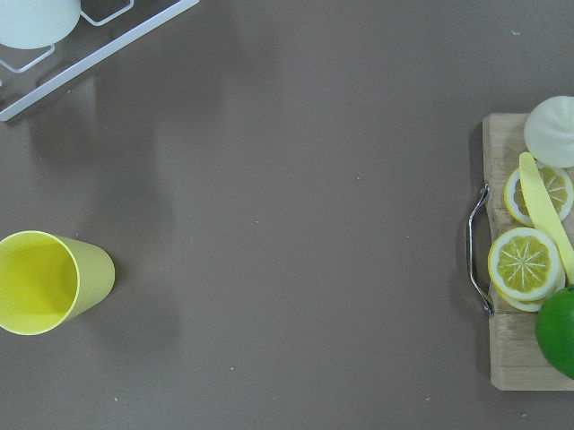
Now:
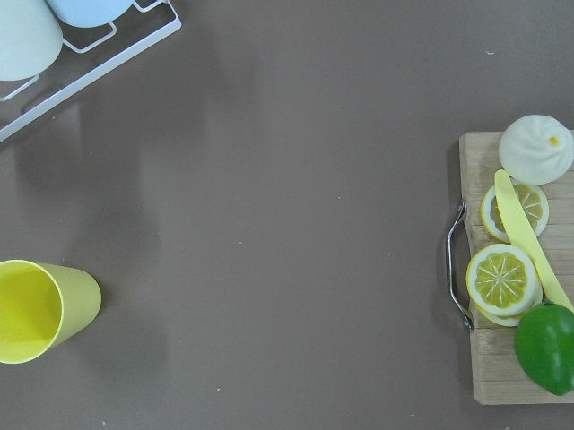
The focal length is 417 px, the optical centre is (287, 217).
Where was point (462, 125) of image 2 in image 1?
[486, 106]
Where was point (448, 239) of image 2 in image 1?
[469, 223]
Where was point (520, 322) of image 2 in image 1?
[542, 307]
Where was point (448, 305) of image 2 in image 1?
[468, 289]
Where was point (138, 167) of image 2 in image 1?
[154, 142]
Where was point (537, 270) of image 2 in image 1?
[561, 254]
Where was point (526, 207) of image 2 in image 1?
[550, 191]
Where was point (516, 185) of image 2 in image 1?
[540, 168]
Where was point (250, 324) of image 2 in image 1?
[265, 304]
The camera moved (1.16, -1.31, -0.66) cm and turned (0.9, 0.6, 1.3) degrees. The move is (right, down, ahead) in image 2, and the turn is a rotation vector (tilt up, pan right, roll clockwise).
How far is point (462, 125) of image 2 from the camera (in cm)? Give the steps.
Same point in image 1: (486, 106)
Lens distortion: small
Corrected for the turn = (486, 106) rotated by (-0.9, -0.6, -1.3) degrees = (477, 109)
Disparity in y = 109 - 125 = -16 px
Pixels from centre = 109 - 217 = -108 px
Depth = (focal length * move down - pixels from centre * move ahead) / disparity = (417 * (-1.31) - (-108) * (-0.66)) / (-16) = (-546.27 - 71.28) / (-16) = -617.55 / (-16) = 38.6 cm
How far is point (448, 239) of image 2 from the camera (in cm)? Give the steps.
Same point in image 1: (469, 223)
Lens distortion: small
Corrected for the turn = (469, 223) rotated by (-0.9, -0.6, -1.3) degrees = (464, 225)
Disparity in x = 464 - 448 = 16 px
Pixels from centre = 464 - 287 = 177 px
Depth = (focal length * move right - pixels from centre * move ahead) / disparity = (417 * 1.16 - 177 * (-0.66)) / 16 = (483.72 - (-116.82)) / 16 = 600.54 / 16 = 37.5 cm
